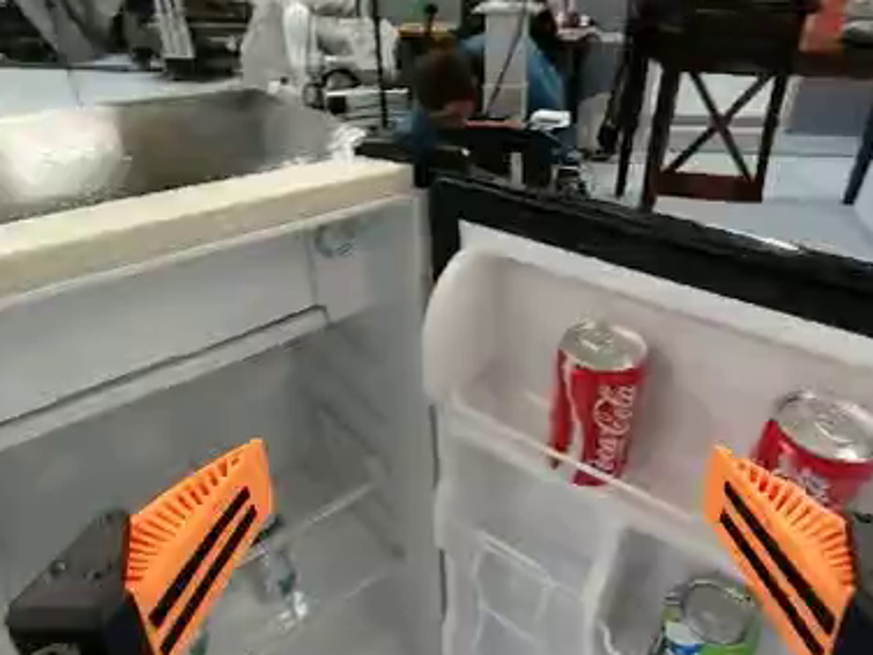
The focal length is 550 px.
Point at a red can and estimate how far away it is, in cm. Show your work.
Location: (603, 357)
Edge pixels: (580, 462), (609, 324)
Size in pixels = √((609 - 580)² + (462 - 324)²) = 141 px
Physical size ≈ 9.3 cm
Depth = focal length · physical size / size in pixels = 550 · 9.3 / 141 = 36.3 cm
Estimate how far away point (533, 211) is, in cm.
36.5
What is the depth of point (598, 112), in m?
3.042
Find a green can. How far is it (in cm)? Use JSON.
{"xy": [707, 639], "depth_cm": 37.5}
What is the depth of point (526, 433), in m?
0.417
